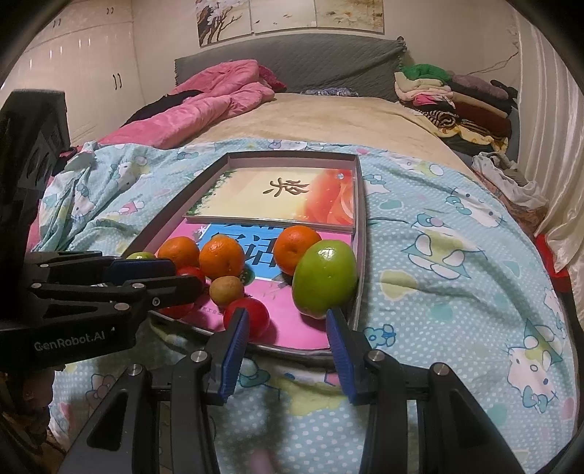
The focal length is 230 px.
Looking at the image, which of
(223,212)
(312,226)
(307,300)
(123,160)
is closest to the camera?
(307,300)

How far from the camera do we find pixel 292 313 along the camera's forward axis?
0.16m

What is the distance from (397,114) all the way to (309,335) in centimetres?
97.4

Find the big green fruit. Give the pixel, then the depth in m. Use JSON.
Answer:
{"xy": [325, 279], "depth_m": 0.133}

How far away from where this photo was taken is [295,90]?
1513mm

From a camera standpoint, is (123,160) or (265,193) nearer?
(265,193)

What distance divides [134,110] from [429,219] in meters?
3.03

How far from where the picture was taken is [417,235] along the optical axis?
19.8cm

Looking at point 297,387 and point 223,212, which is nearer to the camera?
point 297,387

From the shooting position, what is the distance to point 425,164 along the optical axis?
341mm

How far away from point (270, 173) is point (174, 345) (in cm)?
26.3

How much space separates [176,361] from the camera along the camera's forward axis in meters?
0.14

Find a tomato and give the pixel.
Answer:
[252, 315]

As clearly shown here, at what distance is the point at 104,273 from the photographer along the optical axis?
11.7cm

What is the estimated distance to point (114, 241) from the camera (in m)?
0.25

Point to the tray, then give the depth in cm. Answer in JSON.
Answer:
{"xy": [360, 233], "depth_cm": 19.4}

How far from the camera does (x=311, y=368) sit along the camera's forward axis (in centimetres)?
12.3

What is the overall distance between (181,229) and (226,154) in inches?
7.01

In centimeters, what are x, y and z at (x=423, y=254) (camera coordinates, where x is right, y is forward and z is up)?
(12.9, 18.8, 0.1)

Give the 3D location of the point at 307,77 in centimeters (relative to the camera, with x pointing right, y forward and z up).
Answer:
(14.4, 142.1, 147.3)
